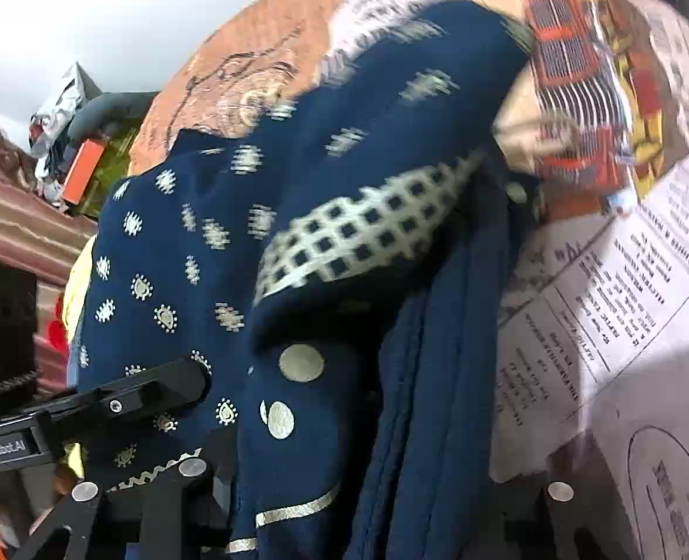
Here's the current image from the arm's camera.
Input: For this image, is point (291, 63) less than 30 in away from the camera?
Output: Yep.
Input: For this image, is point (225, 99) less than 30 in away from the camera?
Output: Yep.
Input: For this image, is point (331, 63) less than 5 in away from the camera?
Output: Nope.
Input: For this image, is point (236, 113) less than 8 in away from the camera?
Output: Nope.
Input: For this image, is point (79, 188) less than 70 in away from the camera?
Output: Yep.
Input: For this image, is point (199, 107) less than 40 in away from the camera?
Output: Yep.
